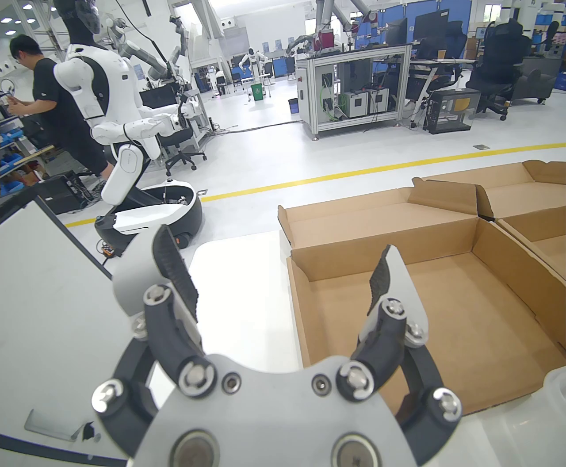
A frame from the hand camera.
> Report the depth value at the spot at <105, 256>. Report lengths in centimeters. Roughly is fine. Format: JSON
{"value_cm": 169}
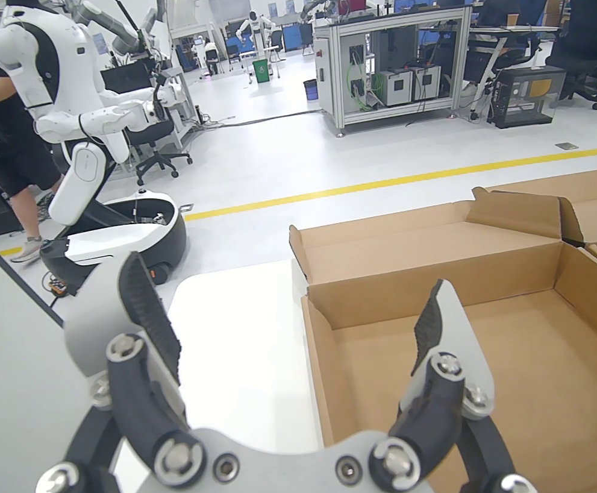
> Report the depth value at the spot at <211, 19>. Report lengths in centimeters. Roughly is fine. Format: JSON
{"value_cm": 565}
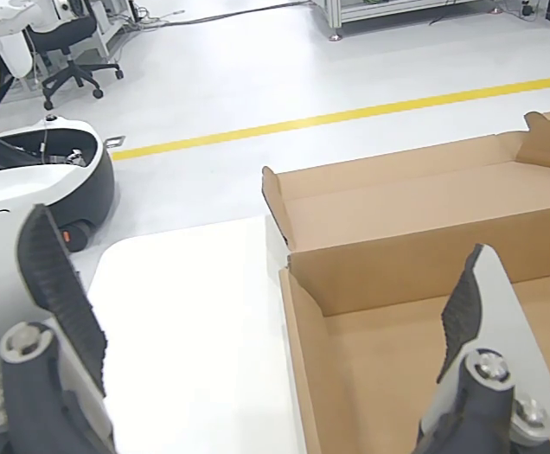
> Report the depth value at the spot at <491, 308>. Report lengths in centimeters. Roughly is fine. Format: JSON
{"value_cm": 9}
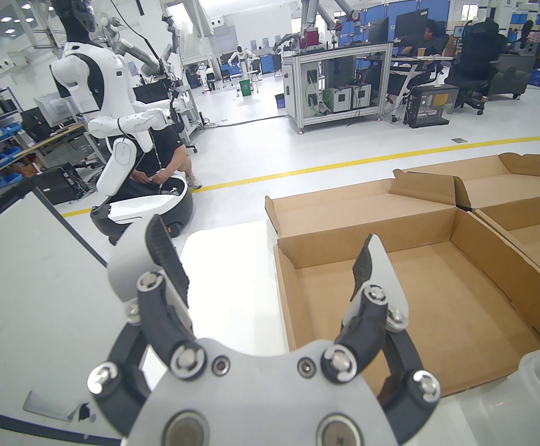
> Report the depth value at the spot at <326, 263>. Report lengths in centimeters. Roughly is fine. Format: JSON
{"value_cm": 36}
